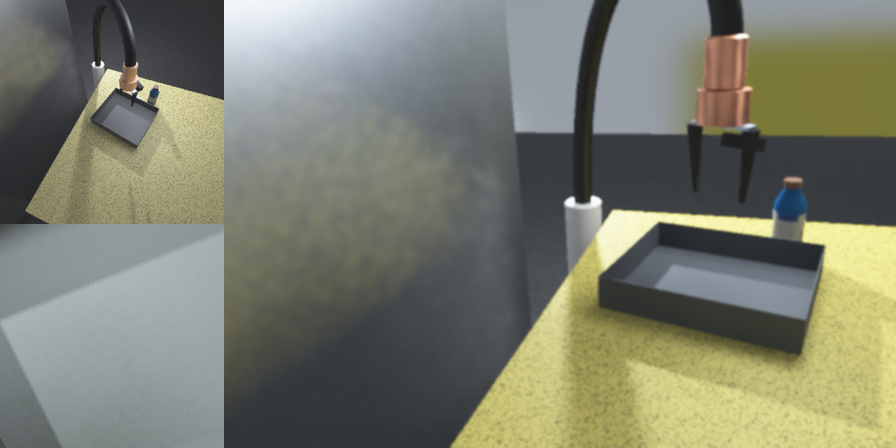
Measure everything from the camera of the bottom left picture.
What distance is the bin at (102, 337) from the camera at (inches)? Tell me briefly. In this image, the depth of the bin at (102, 337) is roughly 9.1 in.
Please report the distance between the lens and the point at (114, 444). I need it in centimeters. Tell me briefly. The point at (114, 444) appears at a camera distance of 26.1 cm.
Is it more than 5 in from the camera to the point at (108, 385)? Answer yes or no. Yes
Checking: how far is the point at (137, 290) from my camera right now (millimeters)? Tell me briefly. The camera sees the point at (137, 290) at a depth of 222 mm.
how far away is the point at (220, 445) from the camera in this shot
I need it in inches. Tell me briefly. The estimated depth of the point at (220, 445) from the camera is 9.6 in.
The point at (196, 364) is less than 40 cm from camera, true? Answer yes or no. Yes
